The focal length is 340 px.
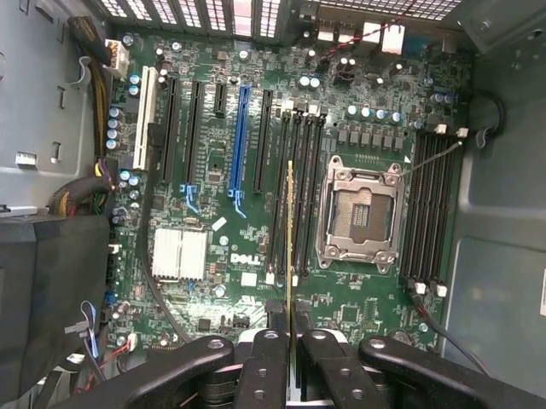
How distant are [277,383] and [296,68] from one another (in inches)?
10.93

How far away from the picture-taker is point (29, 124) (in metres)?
0.202

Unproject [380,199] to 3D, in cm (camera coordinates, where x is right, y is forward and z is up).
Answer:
(9.9, 30.7, 0.8)

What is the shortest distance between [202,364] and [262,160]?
0.225m

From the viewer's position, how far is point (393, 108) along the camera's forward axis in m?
0.306

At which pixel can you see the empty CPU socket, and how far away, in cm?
[360,211], 30.6 cm

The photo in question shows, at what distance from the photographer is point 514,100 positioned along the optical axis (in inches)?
10.24

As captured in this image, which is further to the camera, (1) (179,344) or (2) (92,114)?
(1) (179,344)

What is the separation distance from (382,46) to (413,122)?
7.4 centimetres

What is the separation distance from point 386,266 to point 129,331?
0.795ft

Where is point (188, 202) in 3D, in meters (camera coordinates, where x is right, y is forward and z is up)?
(-0.071, 0.283, 0.005)

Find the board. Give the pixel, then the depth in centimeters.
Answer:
(222,247), 30.2 centimeters

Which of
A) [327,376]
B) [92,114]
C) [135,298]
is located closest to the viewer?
[327,376]

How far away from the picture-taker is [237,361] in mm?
99

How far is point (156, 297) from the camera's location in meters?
0.287

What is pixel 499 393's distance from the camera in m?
0.076

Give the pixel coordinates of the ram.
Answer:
(291, 221)

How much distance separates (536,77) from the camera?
0.790ft

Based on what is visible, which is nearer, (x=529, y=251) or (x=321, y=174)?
(x=529, y=251)

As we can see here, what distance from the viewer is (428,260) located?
31.2 cm
